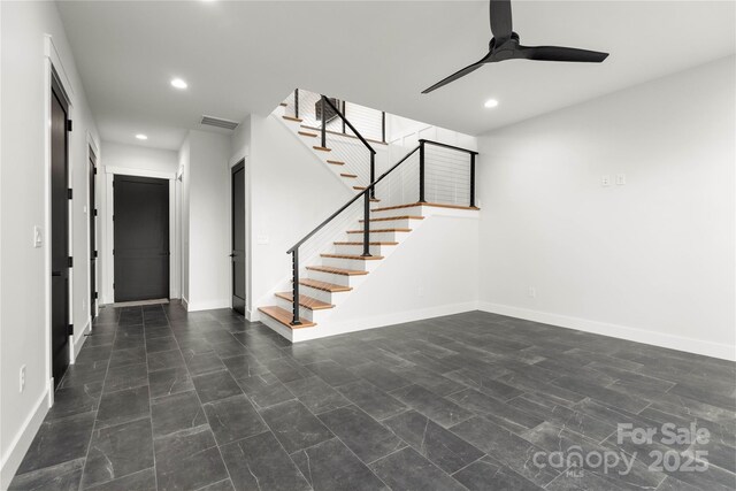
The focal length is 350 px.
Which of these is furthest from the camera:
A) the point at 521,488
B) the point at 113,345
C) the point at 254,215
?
the point at 254,215

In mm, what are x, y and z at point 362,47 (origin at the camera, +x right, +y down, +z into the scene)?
(-46, -1747, 3078)

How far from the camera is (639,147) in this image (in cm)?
376

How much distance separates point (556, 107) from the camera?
4391mm

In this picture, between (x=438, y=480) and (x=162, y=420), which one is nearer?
(x=438, y=480)

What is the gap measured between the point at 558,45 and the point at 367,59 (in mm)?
1660

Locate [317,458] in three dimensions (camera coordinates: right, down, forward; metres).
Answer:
(-0.25, 1.06, 1.74)

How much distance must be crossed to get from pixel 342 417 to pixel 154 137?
5612 millimetres

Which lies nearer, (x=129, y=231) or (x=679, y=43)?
(x=679, y=43)

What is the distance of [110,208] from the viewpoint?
19.6 ft

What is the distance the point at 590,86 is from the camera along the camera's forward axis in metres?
3.80

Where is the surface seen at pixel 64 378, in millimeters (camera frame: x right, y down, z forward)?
(-2360, 1039, 2715)

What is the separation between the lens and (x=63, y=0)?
2445mm

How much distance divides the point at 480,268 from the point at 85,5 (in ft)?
17.3

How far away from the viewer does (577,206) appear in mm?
4301

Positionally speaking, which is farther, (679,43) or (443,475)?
(679,43)

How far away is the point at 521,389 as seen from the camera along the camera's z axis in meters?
2.54

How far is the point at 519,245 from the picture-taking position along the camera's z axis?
497 cm

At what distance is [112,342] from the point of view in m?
3.68

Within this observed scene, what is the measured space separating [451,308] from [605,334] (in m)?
1.89

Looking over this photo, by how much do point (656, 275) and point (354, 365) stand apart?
329 cm

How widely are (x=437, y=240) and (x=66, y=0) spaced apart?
14.3 feet

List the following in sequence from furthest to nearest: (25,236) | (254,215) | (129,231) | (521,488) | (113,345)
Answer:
(129,231) > (254,215) > (113,345) > (25,236) > (521,488)
